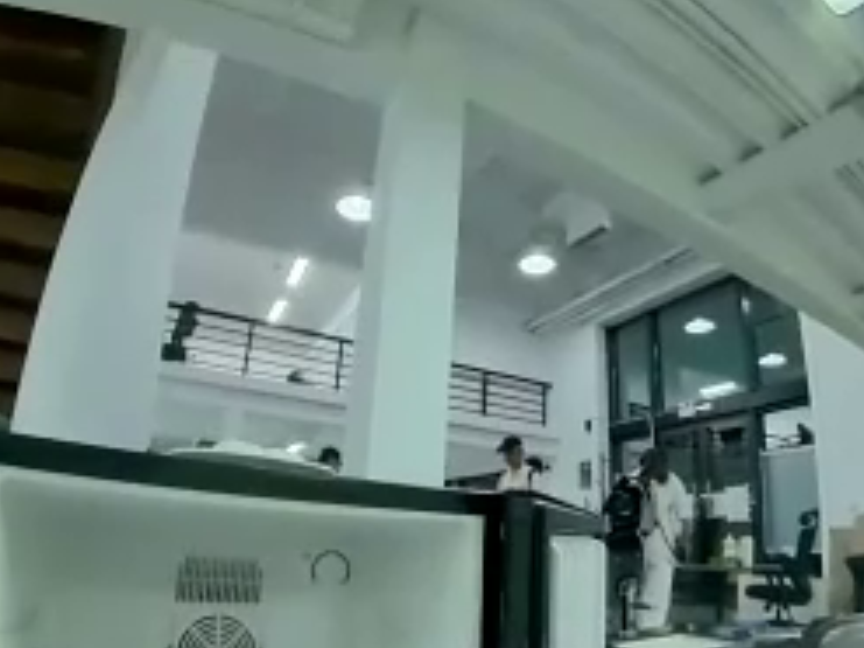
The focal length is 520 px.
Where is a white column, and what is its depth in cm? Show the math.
Position in the image: (400, 267)
Edges: (362, 279), (457, 285)
Span in pixels = √((457 - 362)² + (285 - 279)²) = 95 px
Real span ≈ 26.8 cm
Depth = focal length × real span / span in pixels = 520 × 26.8 / 95 = 146.7 cm
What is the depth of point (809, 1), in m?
1.360
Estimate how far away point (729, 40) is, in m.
1.579
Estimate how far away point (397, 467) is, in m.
1.317
